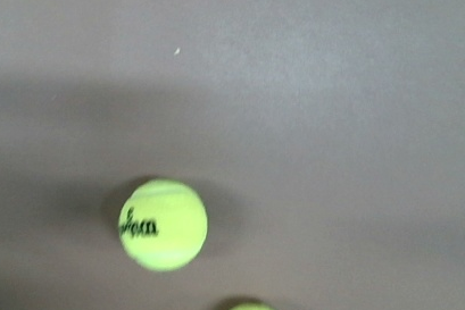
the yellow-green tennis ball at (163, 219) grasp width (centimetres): 6
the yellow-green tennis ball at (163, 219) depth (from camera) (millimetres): 313
